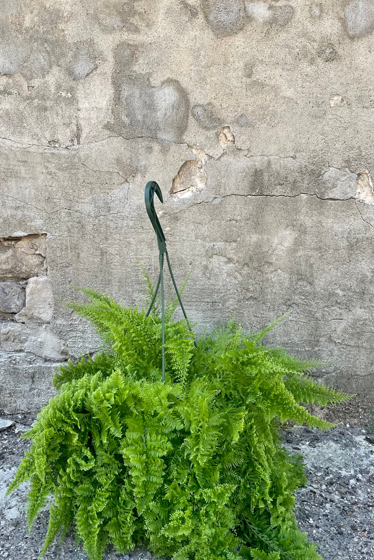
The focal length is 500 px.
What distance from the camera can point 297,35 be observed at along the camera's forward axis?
3.04m

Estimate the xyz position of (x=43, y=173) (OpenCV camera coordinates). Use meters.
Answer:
(-0.90, -0.67, 3.15)

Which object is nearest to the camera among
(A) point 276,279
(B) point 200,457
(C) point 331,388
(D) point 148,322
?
(B) point 200,457

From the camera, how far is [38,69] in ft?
10.2

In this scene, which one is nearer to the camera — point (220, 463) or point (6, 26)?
point (220, 463)

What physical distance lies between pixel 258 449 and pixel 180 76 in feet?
7.27

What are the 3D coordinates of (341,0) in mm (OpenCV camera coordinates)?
(896, -1624, 3007)

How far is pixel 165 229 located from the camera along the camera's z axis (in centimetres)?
315

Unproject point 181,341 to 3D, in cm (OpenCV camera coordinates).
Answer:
(-2, 27, 214)

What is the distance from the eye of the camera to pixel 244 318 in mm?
3243

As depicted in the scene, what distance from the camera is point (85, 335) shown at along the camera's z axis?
10.8ft

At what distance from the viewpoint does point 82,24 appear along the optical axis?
306cm

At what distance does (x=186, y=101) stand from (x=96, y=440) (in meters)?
2.07

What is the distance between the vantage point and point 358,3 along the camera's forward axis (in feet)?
9.86

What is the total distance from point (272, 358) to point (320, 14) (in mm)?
2092

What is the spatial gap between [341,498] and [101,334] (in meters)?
1.51

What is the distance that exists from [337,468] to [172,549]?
1.27 metres

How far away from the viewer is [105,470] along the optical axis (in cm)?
198

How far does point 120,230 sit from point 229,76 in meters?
1.14

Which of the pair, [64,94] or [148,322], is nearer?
[148,322]

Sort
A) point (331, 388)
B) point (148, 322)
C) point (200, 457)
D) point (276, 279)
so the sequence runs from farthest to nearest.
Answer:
point (276, 279) → point (331, 388) → point (148, 322) → point (200, 457)

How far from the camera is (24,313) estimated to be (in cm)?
328
